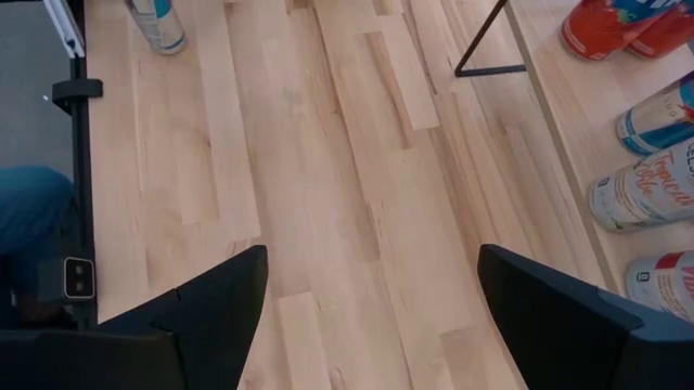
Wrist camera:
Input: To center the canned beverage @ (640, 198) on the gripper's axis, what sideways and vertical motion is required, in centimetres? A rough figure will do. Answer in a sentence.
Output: The sideways and vertical offset from the gripper's axis to the canned beverage @ (640, 198) is 22 cm right and 4 cm down.
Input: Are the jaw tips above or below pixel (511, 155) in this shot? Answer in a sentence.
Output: In the shot, the jaw tips are below pixel (511, 155).
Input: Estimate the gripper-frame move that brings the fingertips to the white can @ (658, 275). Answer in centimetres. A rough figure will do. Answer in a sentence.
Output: The fingertips will meet the white can @ (658, 275) after a gripper-frame move of 24 cm right, 10 cm down and 14 cm forward.
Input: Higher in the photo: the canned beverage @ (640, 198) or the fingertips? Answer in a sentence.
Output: The canned beverage @ (640, 198) is higher in the photo.
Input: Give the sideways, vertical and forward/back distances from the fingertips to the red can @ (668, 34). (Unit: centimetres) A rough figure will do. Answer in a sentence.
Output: The TCP reaches the red can @ (668, 34) after a tool-frame translation of 32 cm right, 9 cm up and 29 cm forward.
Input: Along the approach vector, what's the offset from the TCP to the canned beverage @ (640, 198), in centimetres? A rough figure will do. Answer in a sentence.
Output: Only counting the approach direction, the canned beverage @ (640, 198) is forward of the fingertip plane by 16 cm.
